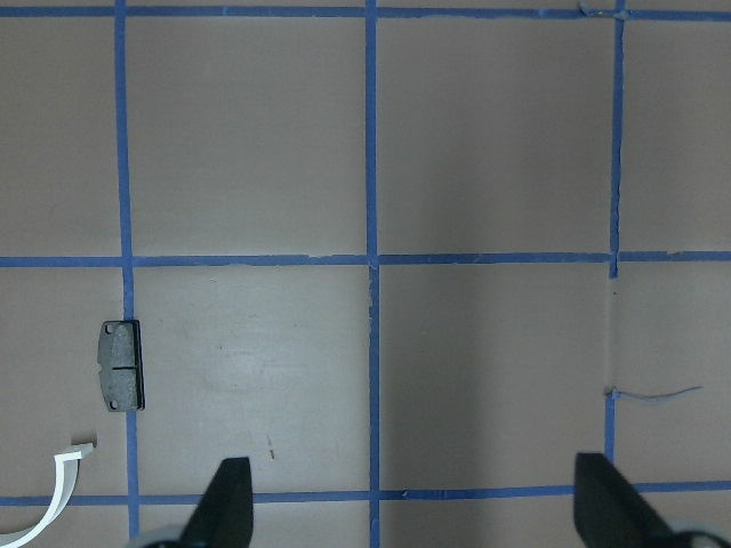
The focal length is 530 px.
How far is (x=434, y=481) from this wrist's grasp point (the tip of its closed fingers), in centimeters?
41.1

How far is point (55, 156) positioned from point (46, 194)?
38mm

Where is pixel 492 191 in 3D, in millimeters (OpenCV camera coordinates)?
(123, -84, 526)

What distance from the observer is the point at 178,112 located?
1.680ft

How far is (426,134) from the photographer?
521 millimetres

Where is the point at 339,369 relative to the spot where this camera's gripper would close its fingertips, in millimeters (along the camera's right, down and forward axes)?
(-41, 36, 370)

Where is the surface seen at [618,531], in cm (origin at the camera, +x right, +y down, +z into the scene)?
(5.6, 5.7, 11.9)

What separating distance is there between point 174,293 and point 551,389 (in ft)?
1.276

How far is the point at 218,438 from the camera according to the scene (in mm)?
529

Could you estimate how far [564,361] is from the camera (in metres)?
0.536

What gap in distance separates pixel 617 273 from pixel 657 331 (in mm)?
73

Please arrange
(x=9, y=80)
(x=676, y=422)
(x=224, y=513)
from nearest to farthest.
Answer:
1. (x=224, y=513)
2. (x=9, y=80)
3. (x=676, y=422)

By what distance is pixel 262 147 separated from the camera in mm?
516

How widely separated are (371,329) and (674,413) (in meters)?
0.324

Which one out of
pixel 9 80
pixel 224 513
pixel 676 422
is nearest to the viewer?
pixel 224 513

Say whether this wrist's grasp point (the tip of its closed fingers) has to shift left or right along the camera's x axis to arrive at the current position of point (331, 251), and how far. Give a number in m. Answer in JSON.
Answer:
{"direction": "left", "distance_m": 0.049}

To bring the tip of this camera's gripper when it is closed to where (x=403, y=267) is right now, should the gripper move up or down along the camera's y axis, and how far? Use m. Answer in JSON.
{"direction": "up", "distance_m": 0.066}

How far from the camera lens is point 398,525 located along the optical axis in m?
0.540

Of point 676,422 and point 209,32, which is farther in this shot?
point 676,422

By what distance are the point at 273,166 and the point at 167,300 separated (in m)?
0.169

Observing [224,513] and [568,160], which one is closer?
[224,513]

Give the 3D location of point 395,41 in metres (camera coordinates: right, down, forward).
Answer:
(0.026, -0.228, 0.515)

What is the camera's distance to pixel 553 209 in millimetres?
528

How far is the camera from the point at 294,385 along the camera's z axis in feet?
1.736

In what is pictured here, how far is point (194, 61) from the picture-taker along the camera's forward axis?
0.510 metres

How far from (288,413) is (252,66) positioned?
0.342m
